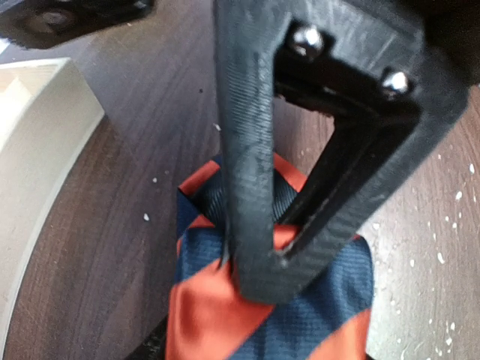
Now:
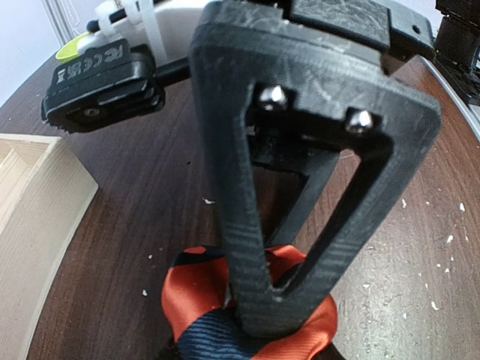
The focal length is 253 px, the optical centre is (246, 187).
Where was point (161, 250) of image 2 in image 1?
[167, 173]
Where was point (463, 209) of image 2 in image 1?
[472, 170]
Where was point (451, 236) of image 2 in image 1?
[460, 193]
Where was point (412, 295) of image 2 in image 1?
[421, 243]
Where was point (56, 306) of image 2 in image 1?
[52, 235]
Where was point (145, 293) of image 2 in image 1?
[146, 218]
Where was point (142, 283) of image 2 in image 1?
[144, 208]
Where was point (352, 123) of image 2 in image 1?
moved
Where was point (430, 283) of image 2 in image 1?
[438, 234]
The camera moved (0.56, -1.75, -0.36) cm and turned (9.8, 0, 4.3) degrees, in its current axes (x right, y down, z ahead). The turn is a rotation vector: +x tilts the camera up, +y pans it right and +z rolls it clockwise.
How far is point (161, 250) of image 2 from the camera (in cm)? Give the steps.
Match in image 1: (167, 173)
Lens distortion: too large to triangulate
Depth ≈ 13.8 cm
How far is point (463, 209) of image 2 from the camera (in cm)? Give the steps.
Match in image 1: (472, 170)
Lens distortion: too large to triangulate
Depth ≈ 13.6 cm
